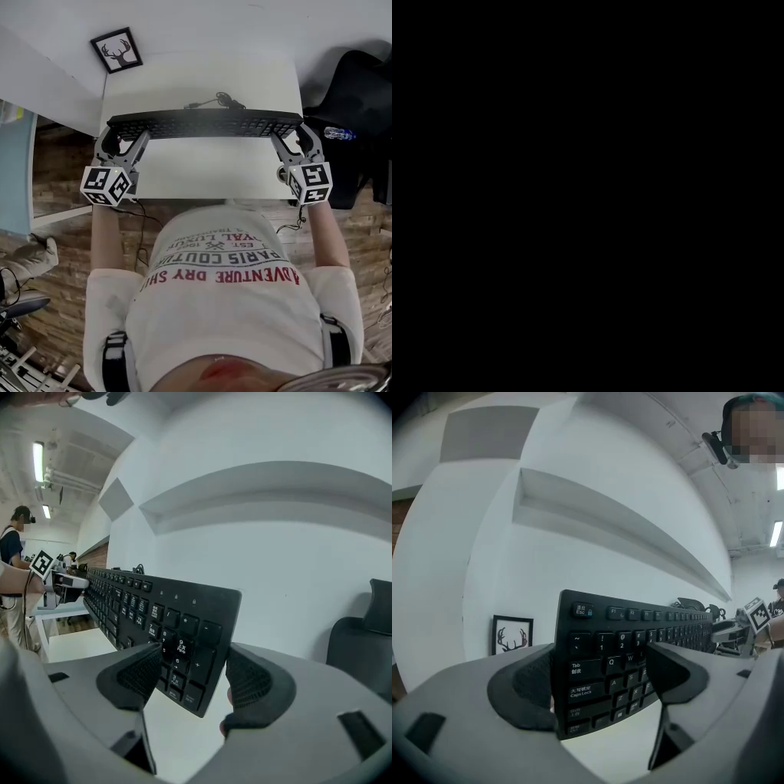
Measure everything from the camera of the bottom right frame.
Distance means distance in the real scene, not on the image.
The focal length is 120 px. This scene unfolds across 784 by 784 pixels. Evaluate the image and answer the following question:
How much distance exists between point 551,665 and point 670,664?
9.2cm

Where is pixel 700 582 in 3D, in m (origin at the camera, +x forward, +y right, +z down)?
(1.045, 1.395, -0.070)

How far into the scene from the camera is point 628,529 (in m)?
0.58

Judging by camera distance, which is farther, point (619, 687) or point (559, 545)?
point (559, 545)

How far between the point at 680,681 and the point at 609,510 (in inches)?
23.37

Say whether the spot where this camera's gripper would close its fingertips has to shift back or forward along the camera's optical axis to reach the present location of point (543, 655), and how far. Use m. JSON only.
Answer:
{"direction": "back", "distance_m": 0.030}

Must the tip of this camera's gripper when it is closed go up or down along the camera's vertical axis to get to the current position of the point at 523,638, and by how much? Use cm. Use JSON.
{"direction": "down", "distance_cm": 13.7}

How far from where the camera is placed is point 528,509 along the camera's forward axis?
43.2cm

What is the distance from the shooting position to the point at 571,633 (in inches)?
3.49

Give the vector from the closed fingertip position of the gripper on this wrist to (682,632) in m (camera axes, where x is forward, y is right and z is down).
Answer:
(0.018, 0.110, 0.012)

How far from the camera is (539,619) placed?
0.45m

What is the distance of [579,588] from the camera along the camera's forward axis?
514mm

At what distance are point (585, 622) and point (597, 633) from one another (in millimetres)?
14

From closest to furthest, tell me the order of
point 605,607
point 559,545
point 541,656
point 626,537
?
point 541,656 < point 605,607 < point 559,545 < point 626,537

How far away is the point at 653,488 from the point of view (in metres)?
0.49

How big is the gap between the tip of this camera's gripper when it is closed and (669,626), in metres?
0.08

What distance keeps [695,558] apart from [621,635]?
1.04m

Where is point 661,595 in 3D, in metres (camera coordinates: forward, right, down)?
(0.715, 0.512, 0.053)

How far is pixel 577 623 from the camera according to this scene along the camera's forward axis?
0.303 feet

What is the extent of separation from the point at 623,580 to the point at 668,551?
47.4 centimetres

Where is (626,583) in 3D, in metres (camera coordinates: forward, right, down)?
(0.605, 0.210, -0.027)

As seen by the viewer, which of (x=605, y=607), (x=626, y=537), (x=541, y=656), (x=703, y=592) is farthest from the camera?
(x=703, y=592)

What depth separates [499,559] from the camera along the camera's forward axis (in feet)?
1.27

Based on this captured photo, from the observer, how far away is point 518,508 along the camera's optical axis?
41.1 centimetres

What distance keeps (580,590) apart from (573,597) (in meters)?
0.42

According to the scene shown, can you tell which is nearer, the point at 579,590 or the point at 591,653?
the point at 591,653

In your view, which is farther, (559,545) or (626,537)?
(626,537)
